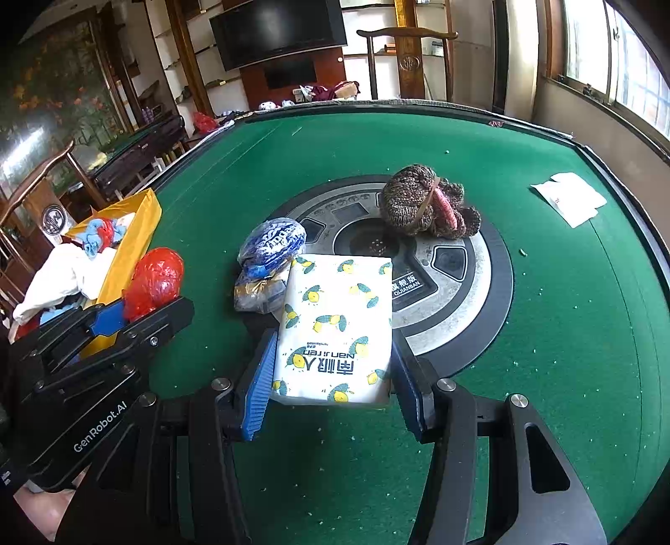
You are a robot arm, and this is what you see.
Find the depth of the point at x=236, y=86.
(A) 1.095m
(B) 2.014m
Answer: (B)
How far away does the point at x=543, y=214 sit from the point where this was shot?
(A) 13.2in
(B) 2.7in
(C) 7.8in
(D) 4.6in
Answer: (C)
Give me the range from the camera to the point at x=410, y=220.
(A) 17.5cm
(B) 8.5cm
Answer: (A)
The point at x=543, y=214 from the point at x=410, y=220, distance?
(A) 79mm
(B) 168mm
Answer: (B)
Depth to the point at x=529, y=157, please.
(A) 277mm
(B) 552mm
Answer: (A)
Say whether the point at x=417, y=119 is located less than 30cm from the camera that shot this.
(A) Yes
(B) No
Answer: (B)
